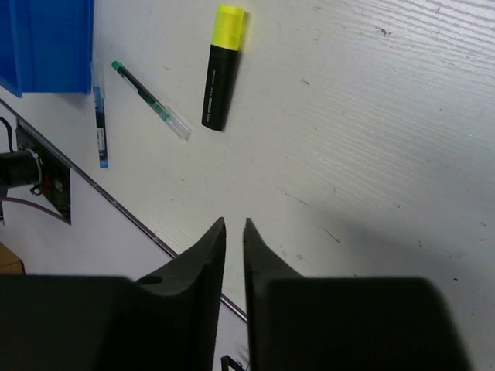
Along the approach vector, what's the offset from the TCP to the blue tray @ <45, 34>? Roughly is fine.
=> 27 centimetres in the pointing direction.
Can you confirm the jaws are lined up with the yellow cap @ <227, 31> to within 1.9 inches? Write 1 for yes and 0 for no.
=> 1
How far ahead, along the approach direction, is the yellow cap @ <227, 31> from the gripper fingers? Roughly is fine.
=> Still 18 centimetres.
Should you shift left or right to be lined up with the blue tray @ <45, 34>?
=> I'd say left.
